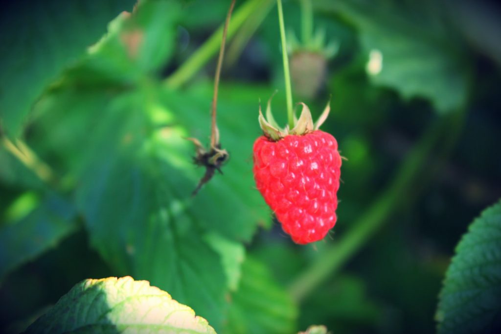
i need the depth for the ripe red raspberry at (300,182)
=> 123 millimetres
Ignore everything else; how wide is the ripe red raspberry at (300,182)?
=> 22 millimetres
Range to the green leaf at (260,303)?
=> 187 millimetres
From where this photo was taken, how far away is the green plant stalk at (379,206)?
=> 209 millimetres
